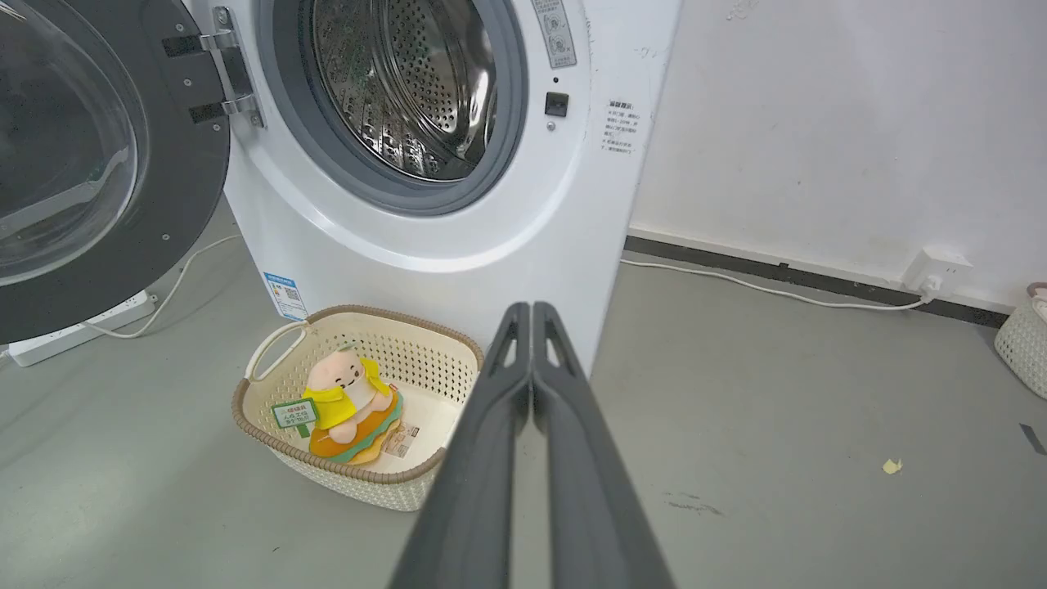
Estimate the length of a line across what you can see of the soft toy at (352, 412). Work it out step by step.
Physical size ~ 13.4 cm
Endpoints: (307, 382), (385, 434)
Apparent size = sqrt((385 - 307)**2 + (434 - 382)**2) = 94 px
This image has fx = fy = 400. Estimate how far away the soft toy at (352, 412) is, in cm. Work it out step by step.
Depth = focal length * physical size / apparent size = 400 * 13.4 / 94 = 57.0 cm
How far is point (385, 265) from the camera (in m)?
0.599
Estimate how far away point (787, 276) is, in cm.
97.8
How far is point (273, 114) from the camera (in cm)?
52.5
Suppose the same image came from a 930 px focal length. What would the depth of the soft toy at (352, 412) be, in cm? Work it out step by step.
Depth = focal length * physical size / apparent size = 930 * 13.4 / 94 = 132.6 cm
